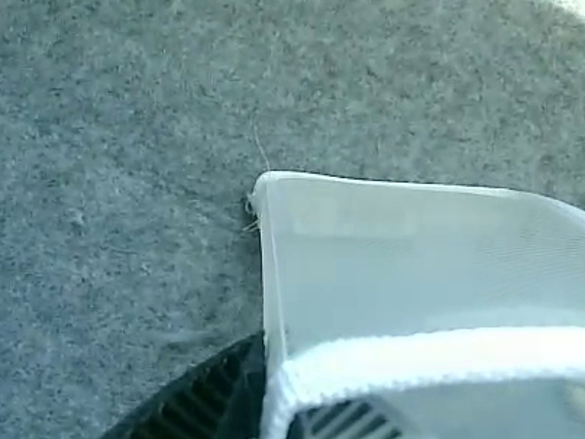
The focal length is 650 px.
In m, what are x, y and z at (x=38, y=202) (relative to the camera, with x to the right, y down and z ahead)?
(-0.117, -0.008, 0.302)

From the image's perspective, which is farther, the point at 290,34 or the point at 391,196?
the point at 290,34

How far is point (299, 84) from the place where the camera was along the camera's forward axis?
316 millimetres

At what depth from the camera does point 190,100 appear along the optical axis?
313mm

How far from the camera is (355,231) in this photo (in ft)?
0.927

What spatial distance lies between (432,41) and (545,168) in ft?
0.266

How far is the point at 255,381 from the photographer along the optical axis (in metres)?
0.126

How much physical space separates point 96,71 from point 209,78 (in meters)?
0.054

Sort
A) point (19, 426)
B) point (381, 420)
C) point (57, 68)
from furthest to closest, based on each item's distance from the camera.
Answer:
point (57, 68), point (19, 426), point (381, 420)

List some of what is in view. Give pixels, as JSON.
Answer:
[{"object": "pouch", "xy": [475, 274]}]

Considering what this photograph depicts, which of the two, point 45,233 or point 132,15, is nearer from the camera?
point 45,233

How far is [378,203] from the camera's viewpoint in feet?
0.951

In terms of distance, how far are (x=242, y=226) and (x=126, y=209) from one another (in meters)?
0.054

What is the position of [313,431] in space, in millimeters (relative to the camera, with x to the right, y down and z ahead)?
(3, 34, 103)

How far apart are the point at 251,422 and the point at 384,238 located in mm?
169

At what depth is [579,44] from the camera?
323 millimetres

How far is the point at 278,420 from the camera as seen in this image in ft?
0.353

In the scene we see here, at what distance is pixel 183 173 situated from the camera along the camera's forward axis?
0.306m
